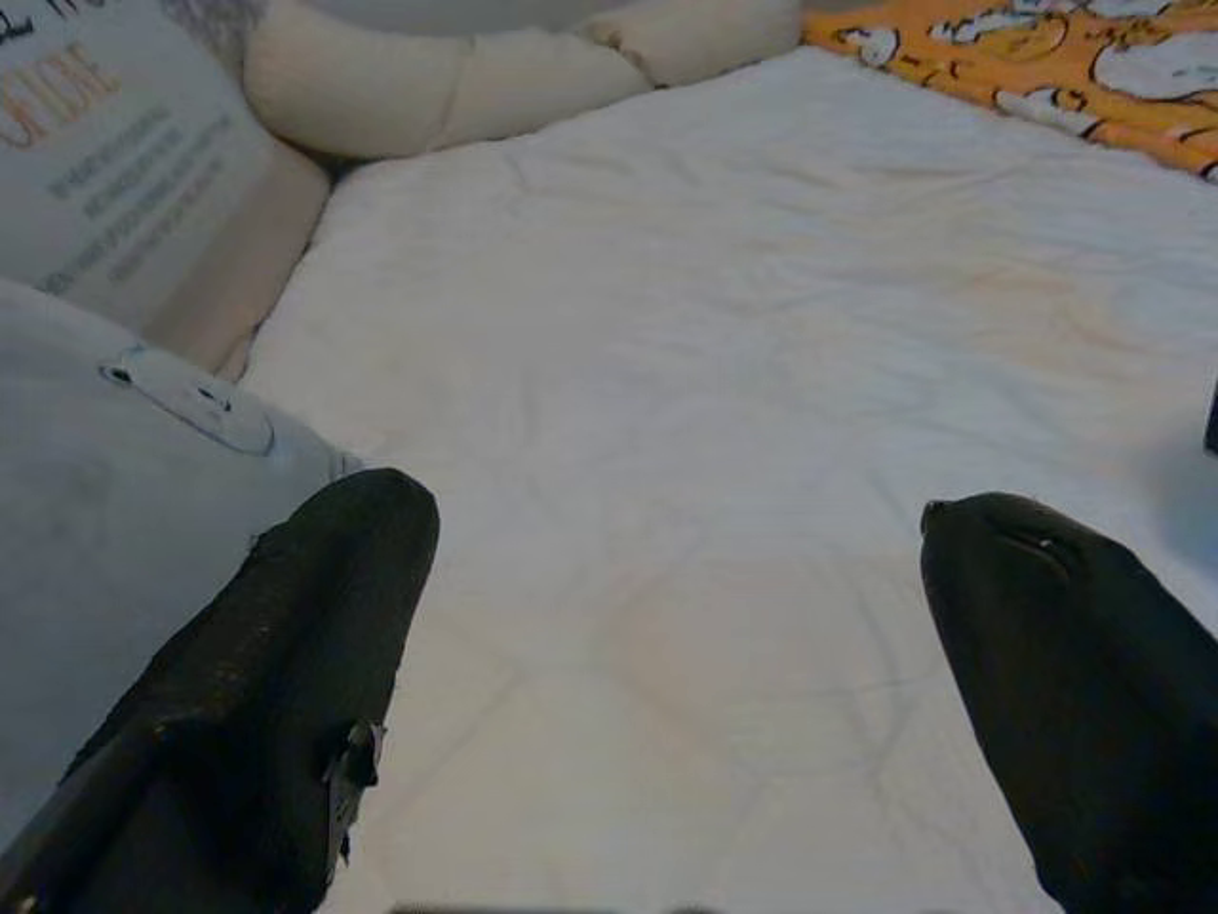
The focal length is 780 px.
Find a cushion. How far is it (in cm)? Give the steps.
Position in the image: (733, 29)
Opposite edges: (598, 42), (798, 42)
Apparent span = 798 - 598 = 200 px
Real span ~ 27.6 cm
Distance from the camera = focal length * real span / apparent span = 780 * 27.6 / 200 = 107.6 cm
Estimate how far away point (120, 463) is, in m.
0.316
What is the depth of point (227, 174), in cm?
77.0
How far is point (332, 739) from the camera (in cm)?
7.1
